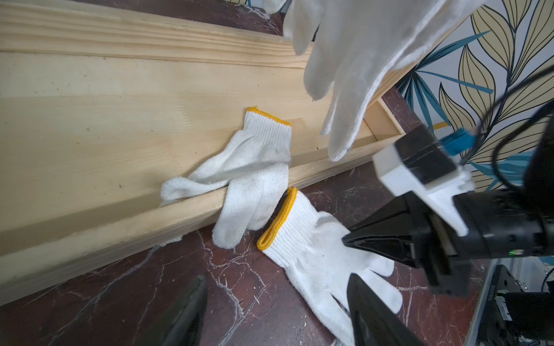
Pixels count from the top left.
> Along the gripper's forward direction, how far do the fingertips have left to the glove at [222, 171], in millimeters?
The glove at [222, 171]: 136 millimeters.
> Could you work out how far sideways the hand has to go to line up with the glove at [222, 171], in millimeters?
62 millimeters to the left.
